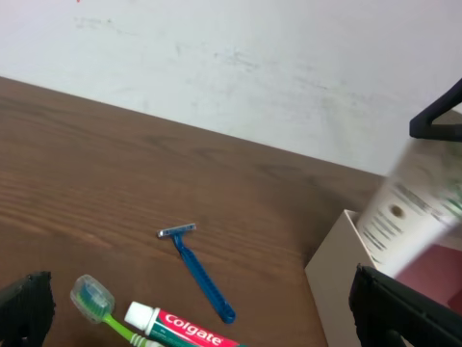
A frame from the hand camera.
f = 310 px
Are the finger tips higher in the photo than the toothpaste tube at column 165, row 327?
yes
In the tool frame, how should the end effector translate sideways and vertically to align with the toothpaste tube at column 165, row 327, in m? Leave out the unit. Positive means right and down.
[-0.023, 0.138]
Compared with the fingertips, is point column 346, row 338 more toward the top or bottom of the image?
bottom
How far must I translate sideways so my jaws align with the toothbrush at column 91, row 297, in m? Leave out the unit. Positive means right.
-0.081
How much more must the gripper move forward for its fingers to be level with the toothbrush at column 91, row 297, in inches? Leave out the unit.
4.1
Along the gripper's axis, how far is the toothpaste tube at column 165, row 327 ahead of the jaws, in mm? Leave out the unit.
92
